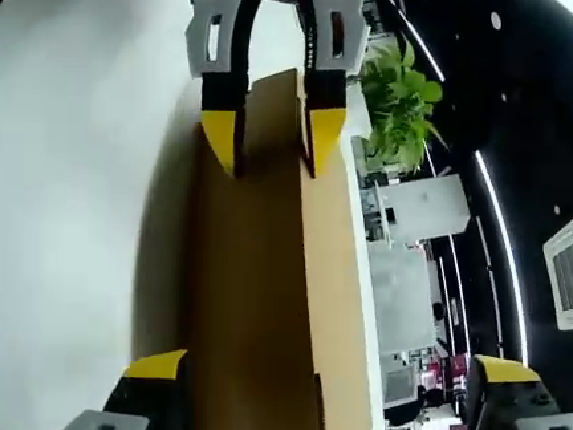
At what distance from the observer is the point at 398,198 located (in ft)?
14.58

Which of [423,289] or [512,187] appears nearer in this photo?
[423,289]

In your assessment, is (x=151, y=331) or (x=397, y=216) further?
(x=397, y=216)

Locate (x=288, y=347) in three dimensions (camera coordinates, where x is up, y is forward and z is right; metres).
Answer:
(-0.065, 0.127, 0.000)

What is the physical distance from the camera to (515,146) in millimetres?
2612

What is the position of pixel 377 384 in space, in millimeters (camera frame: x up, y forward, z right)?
(-614, 841, 319)

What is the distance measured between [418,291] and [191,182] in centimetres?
114.6

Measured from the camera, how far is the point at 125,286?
14.0 cm

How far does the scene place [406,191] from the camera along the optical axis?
14.463 feet

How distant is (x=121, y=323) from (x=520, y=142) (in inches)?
153.86

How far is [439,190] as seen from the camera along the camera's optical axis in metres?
4.21

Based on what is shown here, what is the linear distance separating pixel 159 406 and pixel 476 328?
18.006 ft

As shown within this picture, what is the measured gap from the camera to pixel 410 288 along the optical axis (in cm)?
110.4

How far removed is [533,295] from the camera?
93.84 inches

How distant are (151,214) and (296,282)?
108 mm

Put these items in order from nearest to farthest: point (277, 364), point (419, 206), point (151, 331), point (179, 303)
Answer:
1. point (277, 364)
2. point (151, 331)
3. point (179, 303)
4. point (419, 206)

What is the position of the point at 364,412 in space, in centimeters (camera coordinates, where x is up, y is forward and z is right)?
(-16.3, 18.3, 6.0)

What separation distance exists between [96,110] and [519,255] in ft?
13.63

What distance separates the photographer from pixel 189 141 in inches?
8.79

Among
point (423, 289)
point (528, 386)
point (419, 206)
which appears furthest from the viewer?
point (419, 206)

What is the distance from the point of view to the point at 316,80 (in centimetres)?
14.0

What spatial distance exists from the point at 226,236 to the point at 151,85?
0.14 meters

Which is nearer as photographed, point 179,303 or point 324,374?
point 324,374
